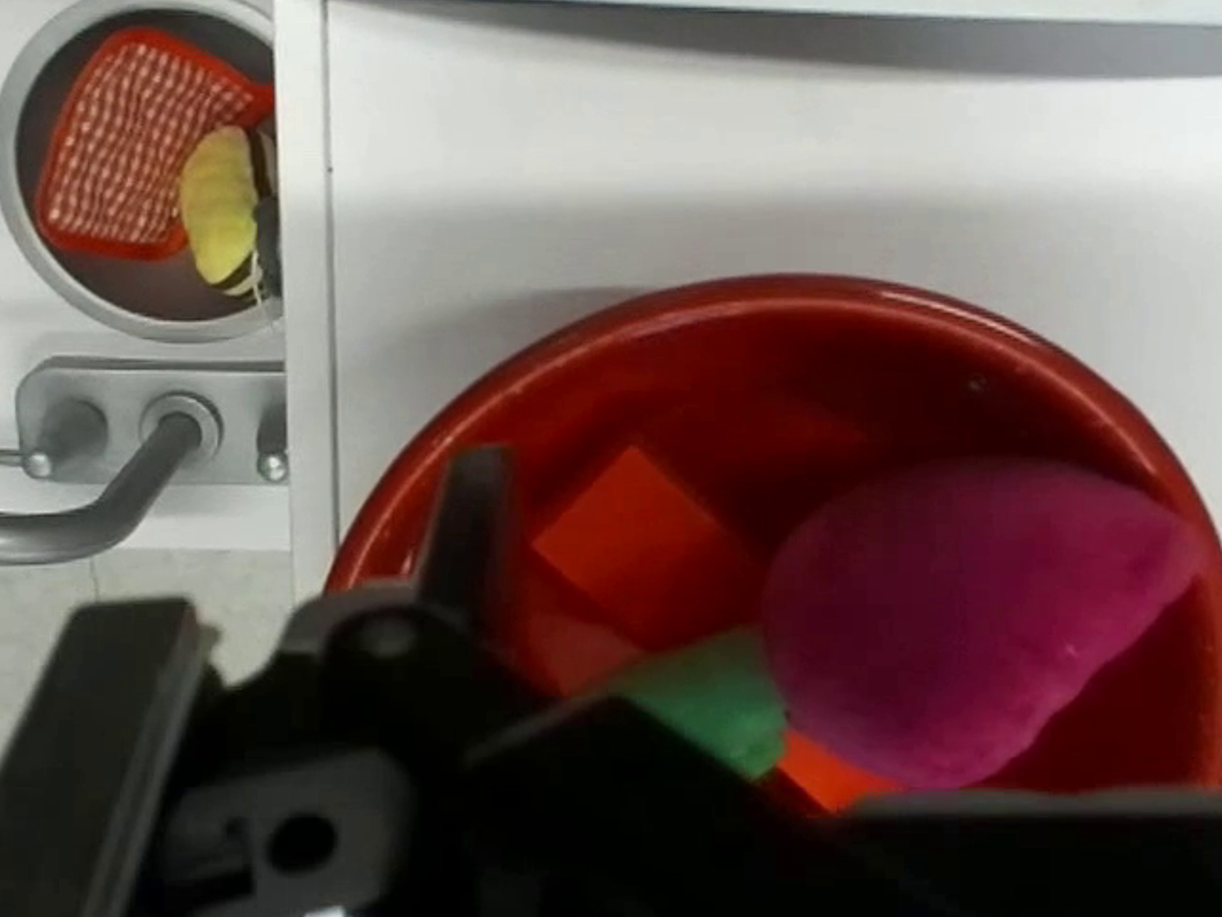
A gripper closing on the plushie at pixel (959, 620) needs an opening of about 66 mm.
The straight-line distance between the bowl at pixel (786, 328) and the plushie at pixel (959, 620) is 55 mm.
